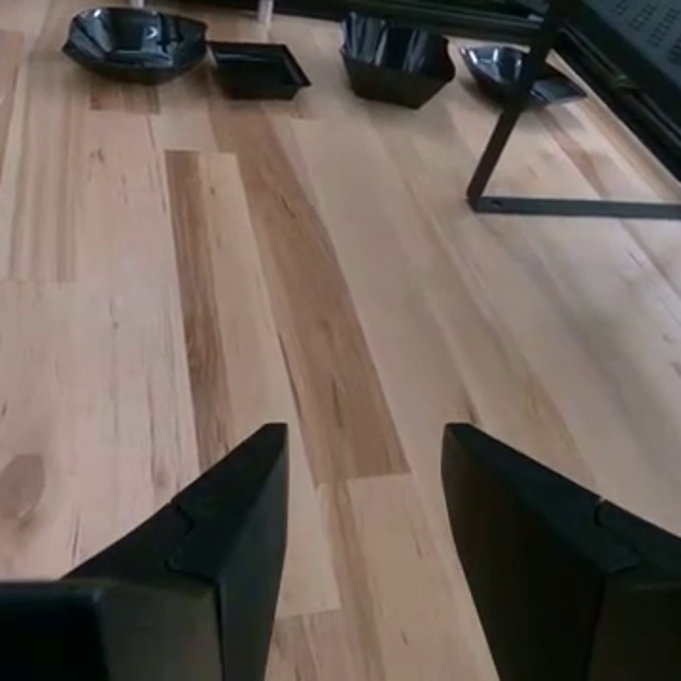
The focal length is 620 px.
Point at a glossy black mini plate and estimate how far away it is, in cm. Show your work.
Location: (260, 74)
Edge pixels: (216, 70), (301, 70)
Apparent size = 301 − 216 = 85 px
True size ≈ 6.2 cm
Distance = focal length × true size ÷ apparent size = 620 × 6.2 ÷ 85 = 45.2 cm
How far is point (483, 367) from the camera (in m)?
0.316
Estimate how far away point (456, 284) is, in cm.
35.3
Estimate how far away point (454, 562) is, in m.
0.243
